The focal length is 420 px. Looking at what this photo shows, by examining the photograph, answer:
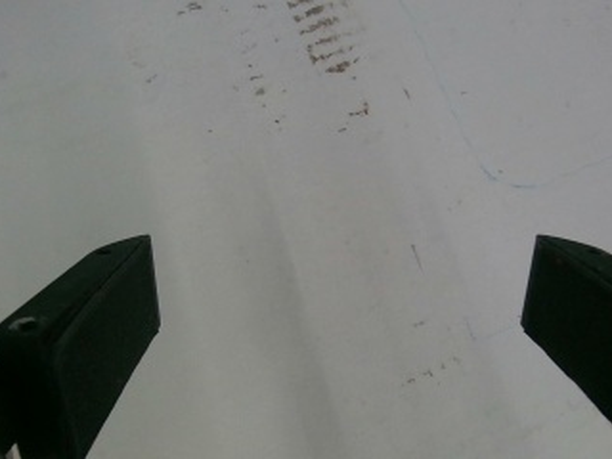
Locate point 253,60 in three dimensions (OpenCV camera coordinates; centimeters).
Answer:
(-3.4, -10.9, 26.6)

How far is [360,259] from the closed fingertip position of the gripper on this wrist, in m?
0.14

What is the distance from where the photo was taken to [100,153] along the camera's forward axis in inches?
9.56

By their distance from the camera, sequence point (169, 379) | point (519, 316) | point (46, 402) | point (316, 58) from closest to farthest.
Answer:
point (46, 402) < point (169, 379) < point (519, 316) < point (316, 58)

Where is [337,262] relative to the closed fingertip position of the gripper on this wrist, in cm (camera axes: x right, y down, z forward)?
(1.1, 1.3, 13.0)

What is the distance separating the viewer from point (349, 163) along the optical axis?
25.7 cm

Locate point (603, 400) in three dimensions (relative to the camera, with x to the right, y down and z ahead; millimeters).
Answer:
(54, 31, 76)

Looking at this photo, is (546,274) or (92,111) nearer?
(546,274)

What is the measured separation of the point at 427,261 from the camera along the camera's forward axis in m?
0.25

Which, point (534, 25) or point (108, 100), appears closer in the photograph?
point (108, 100)

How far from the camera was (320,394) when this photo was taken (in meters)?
0.23

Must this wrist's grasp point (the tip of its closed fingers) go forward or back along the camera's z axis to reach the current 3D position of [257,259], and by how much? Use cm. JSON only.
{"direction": "forward", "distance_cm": 12.6}

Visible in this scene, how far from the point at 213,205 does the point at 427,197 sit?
0.13 m

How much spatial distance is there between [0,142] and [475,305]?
29.3 centimetres

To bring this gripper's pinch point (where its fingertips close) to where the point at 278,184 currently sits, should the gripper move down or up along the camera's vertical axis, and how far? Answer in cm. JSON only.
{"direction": "up", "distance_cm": 3.3}

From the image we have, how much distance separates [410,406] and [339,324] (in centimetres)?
5.9

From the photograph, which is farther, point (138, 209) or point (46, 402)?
point (138, 209)

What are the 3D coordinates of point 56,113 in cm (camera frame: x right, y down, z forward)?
(-14.9, -6.9, 24.5)

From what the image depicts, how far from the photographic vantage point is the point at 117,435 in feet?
0.69

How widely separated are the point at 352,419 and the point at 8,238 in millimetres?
214

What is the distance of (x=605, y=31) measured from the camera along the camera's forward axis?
30.0cm

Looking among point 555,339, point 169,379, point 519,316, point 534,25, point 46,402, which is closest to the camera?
point 46,402

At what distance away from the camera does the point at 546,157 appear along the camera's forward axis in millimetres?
272

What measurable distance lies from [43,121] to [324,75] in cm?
17.3

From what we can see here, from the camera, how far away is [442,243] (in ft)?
0.82

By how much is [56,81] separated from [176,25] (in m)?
0.08

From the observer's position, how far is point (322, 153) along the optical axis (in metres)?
0.26
